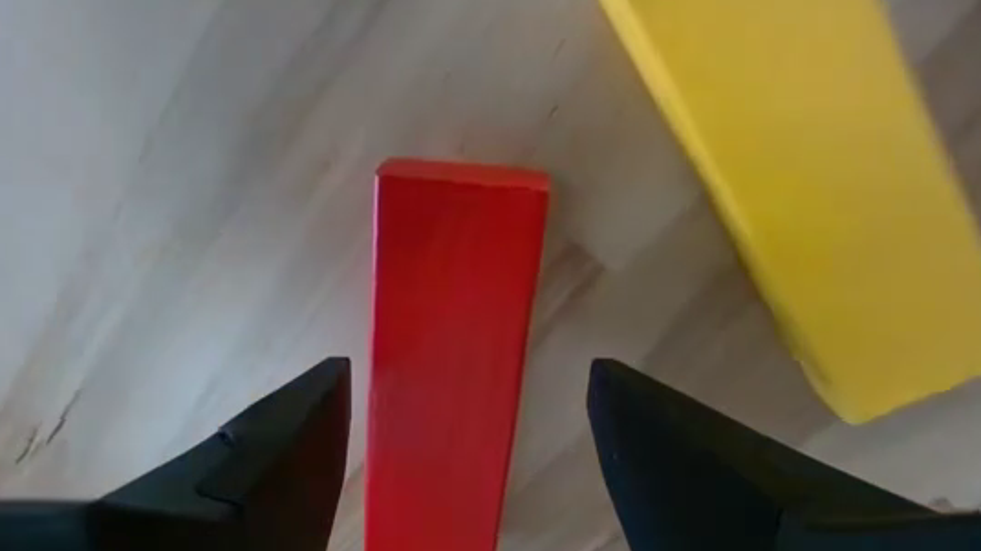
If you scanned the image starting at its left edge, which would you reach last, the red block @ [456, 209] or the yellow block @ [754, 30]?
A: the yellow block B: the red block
A
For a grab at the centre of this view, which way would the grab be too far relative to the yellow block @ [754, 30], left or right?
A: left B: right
A
